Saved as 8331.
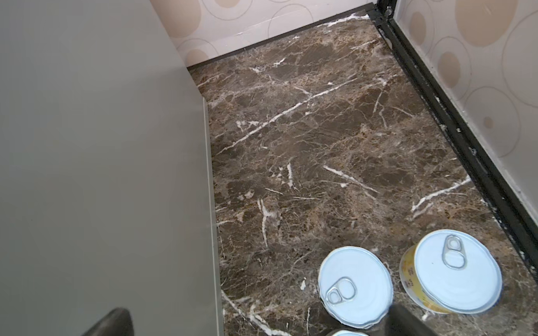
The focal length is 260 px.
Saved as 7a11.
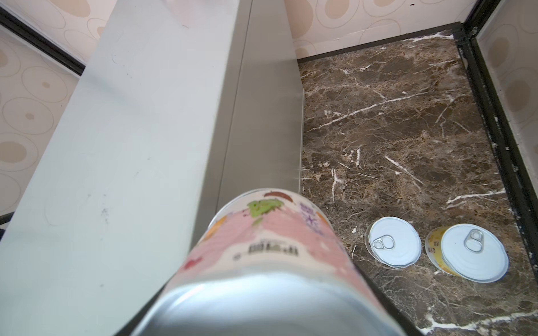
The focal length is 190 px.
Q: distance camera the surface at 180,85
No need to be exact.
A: about 0.16 m
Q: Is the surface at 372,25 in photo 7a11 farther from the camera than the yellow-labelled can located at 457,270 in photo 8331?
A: yes
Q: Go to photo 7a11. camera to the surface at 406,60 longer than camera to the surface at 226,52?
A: yes
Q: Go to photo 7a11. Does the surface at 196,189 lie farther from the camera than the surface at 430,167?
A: no
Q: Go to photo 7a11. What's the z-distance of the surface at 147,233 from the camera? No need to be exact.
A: about 0.12 m
